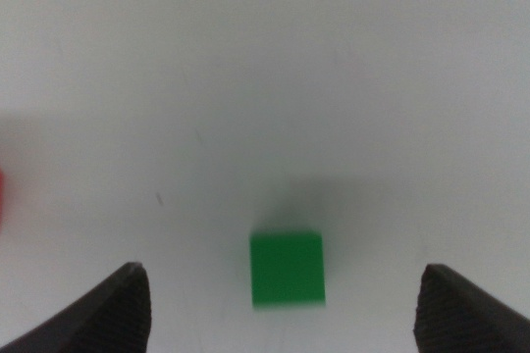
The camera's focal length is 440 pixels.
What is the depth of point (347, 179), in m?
0.350
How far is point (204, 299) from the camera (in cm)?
34.0
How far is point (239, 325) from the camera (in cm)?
33.9
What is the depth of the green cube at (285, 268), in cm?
29.1
